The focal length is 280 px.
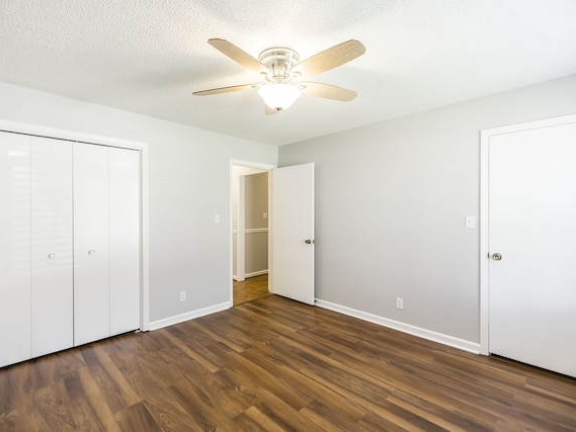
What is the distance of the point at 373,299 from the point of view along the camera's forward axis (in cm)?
340

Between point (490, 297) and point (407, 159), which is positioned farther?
point (407, 159)

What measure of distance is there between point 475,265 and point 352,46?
2.32 meters

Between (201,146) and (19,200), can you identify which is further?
(201,146)

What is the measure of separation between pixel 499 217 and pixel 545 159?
552mm

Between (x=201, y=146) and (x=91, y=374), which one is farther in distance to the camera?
(x=201, y=146)

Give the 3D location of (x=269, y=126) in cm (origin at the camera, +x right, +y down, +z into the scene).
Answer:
(-23, -109, 346)

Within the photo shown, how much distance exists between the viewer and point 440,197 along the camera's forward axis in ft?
9.46

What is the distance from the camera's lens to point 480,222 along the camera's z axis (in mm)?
2637

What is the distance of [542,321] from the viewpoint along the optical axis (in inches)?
92.8

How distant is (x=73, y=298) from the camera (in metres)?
2.62

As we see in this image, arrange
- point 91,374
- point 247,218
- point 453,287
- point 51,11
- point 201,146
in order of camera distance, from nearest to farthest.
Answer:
point 51,11
point 91,374
point 453,287
point 201,146
point 247,218

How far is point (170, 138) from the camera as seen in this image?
325 cm

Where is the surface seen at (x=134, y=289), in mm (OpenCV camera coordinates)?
(-1667, 799, 3024)

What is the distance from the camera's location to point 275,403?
1.93 metres

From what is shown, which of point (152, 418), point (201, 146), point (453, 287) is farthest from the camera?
point (201, 146)

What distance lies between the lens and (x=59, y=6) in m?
1.42

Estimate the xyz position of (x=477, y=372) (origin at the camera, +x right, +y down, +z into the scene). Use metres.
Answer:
(1.53, 1.27, 2.32)

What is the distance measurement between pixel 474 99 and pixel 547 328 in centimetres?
204

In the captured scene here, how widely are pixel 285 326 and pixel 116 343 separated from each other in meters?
1.73

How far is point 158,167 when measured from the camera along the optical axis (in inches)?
124

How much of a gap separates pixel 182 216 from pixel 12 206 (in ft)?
4.84

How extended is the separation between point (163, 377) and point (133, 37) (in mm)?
2397
